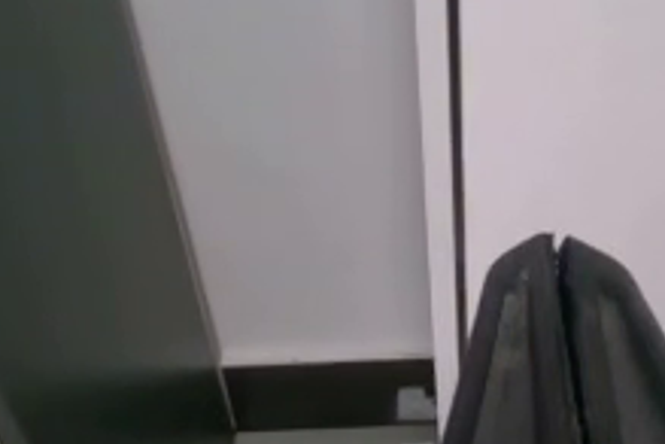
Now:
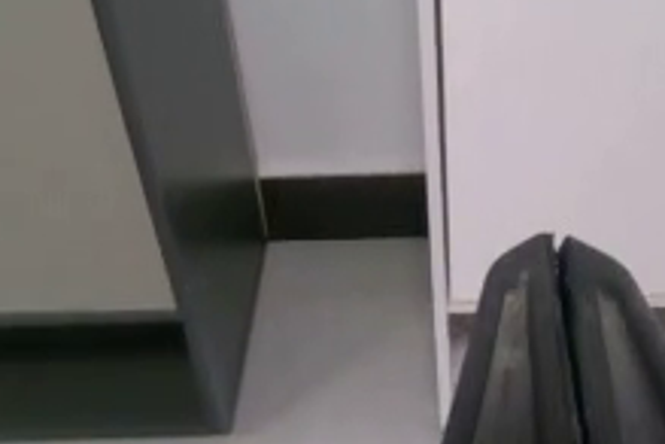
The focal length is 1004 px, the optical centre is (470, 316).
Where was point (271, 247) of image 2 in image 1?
[241, 442]
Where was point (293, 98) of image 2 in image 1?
[262, 277]
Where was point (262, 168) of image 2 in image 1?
[225, 355]
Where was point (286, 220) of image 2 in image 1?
[260, 409]
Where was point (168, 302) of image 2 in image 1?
out of view
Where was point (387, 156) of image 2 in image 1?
[387, 339]
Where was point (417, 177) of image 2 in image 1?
[426, 359]
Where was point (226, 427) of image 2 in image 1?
out of view
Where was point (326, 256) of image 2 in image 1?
out of view
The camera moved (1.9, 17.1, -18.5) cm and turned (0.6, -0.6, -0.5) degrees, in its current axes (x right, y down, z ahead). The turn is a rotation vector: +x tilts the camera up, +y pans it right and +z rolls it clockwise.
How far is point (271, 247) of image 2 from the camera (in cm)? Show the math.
Match in image 1: (241, 442)
Lens distortion: small
Without the rotation = (241, 442) rotated by (-0.6, 0.6, 0.5) degrees = (251, 450)
Disparity in y = 450 − 247 = 203 px
Pixels from centre = 450 − 316 = 134 px
Depth = (focal length × move down − pixels from centre × move ahead) / disparity = (1004 × 17.1 − 134 × (-18.5)) / 203 = (17168.4 − (-2479)) / 203 = 19647.4 / 203 = 96.8 cm
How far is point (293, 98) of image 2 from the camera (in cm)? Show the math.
Match in image 1: (262, 277)
Lens distortion: small
Without the rotation = (262, 277) rotated by (-0.6, 0.6, 0.5) degrees = (273, 286)
Disparity in y = 286 − 98 = 188 px
Pixels from centre = 286 − 316 = -30 px
Depth = (focal length × move down − pixels from centre × move ahead) / disparity = (1004 × 17.1 − (-30) × (-18.5)) / 188 = (17168.4 − 555) / 188 = 16613.4 / 188 = 88.4 cm
